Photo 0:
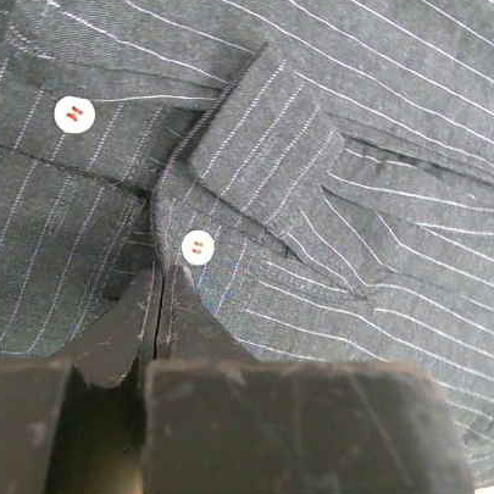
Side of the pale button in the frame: left.
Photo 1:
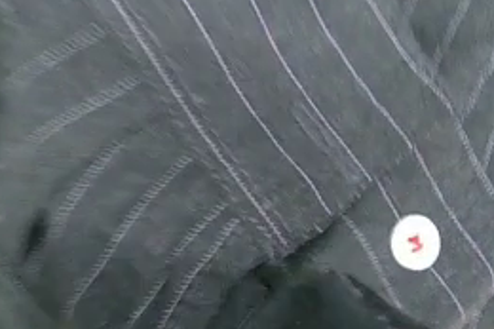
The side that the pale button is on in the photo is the right.
